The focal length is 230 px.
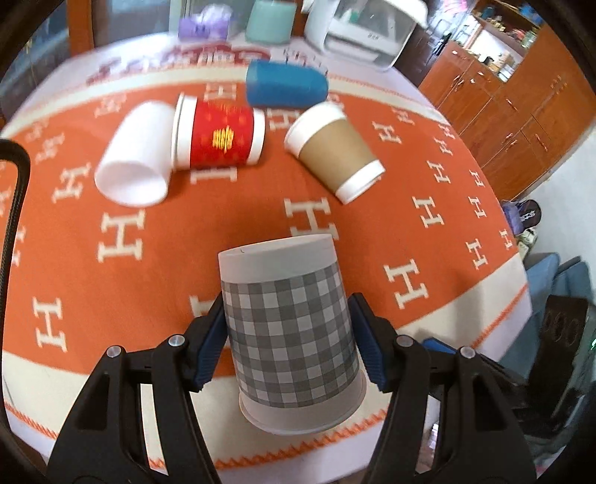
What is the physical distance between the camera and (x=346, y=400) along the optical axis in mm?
82

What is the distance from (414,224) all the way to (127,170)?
0.964 ft

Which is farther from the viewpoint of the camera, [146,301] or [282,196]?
[282,196]

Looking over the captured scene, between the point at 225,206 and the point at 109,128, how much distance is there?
8.13 inches

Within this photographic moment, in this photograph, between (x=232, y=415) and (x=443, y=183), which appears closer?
(x=232, y=415)

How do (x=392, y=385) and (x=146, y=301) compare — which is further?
(x=146, y=301)

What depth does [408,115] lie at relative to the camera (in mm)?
397

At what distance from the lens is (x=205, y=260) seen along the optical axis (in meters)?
0.17

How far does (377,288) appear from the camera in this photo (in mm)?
196

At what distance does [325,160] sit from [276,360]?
16.8cm

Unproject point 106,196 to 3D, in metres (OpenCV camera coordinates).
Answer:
(-0.163, -0.033, 0.150)

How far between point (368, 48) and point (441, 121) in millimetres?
276

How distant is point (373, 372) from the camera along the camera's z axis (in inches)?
2.88

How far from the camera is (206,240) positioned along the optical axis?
17.6cm

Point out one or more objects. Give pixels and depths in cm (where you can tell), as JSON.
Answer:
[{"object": "orange blanket", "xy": [149, 282], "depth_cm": 14.8}, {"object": "white appliance", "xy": [365, 33]}, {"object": "teal container", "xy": [268, 22]}, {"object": "grey checked paper cup", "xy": [288, 327], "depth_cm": 7.8}, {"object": "tissue box", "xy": [203, 26]}]

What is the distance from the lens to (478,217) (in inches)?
12.12

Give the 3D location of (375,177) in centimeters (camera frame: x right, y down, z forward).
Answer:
(7.3, -4.9, 18.7)

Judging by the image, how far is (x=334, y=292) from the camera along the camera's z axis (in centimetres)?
8.8
